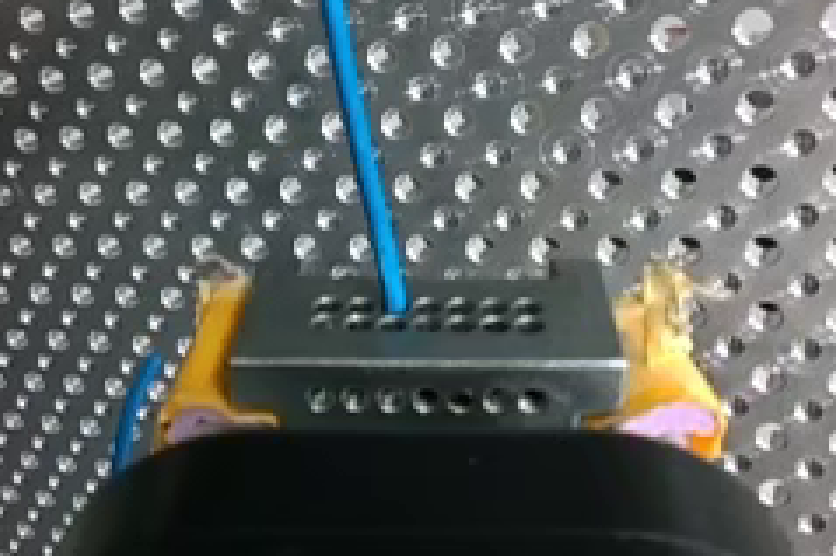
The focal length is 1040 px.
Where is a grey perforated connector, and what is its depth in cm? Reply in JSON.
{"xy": [421, 372], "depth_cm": 11.3}
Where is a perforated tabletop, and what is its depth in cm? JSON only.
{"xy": [820, 92], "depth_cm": 25.8}
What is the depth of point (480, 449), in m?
0.09
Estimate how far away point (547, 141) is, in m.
0.29
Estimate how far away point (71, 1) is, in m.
0.33
